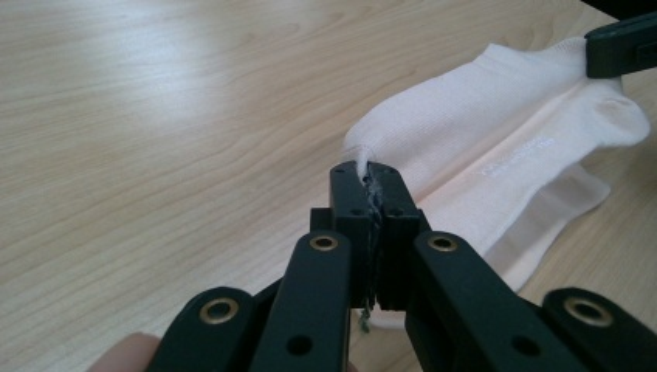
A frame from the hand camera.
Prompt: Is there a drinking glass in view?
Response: No, there isn't.

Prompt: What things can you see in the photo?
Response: Pale fabric, black grippers, wooden surface, a fingertip

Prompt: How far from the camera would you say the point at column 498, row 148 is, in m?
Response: 0.153

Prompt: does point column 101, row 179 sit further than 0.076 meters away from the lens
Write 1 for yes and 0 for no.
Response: 1

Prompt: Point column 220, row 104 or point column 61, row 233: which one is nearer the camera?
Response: point column 61, row 233

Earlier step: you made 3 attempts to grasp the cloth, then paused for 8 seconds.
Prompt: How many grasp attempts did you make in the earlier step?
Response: 3 attempts

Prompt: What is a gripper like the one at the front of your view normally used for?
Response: It is used for grasping, holding and moving objects.

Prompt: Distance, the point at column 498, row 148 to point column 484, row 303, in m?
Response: 0.115

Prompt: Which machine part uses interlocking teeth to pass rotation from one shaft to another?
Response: A gear

